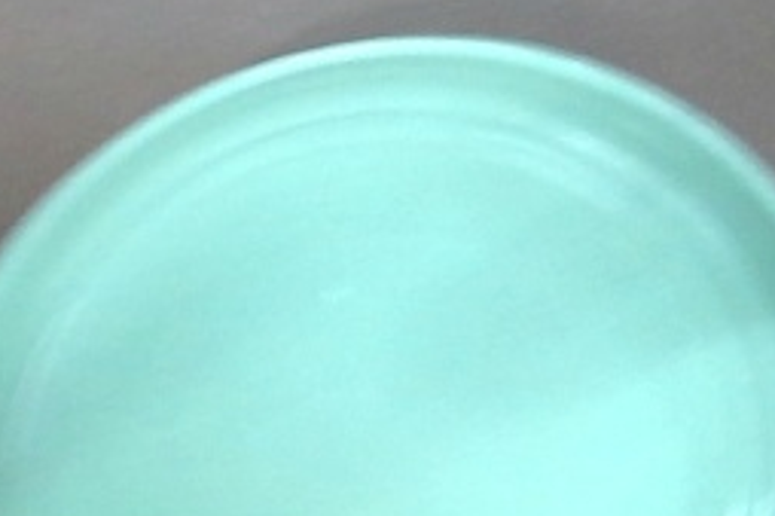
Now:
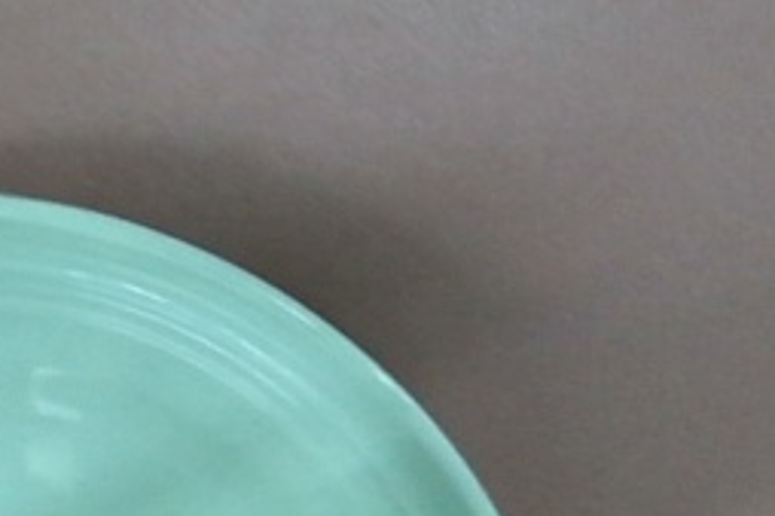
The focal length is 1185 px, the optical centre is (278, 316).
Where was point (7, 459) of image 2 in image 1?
[397, 271]
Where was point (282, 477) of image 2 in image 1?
[624, 256]
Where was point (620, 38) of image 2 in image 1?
out of view
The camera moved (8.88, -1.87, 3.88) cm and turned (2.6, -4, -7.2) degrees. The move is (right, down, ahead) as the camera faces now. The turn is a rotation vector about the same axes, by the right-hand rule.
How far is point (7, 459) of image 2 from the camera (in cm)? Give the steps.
In image 1: (397, 271)
Lens distortion: small
Corrected for the turn = (397, 271) rotated by (-2.6, 4, 7.2) degrees = (482, 345)
Disparity in x = 482 - 7 = 475 px
Pixels from centre = 482 - 278 = 204 px
Depth = (focal length * move right - pixels from centre * move ahead) / disparity = (1185 * 8.88 - 204 * 3.88) / 475 = (10522.8 - 791.52) / 475 = 9731.28 / 475 = 20.5 cm
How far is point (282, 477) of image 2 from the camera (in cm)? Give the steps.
In image 1: (624, 256)
Lens distortion: small
Corrected for the turn = (624, 256) rotated by (-2.6, 4, 7.2) degrees = (717, 359)
Disparity in x = 717 - 282 = 435 px
Pixels from centre = 717 - 278 = 439 px
Depth = (focal length * move right - pixels from centre * move ahead) / disparity = (1185 * 8.88 - 439 * 3.88) / 435 = (10522.8 - 1703.32) / 435 = 8819.48 / 435 = 20.3 cm
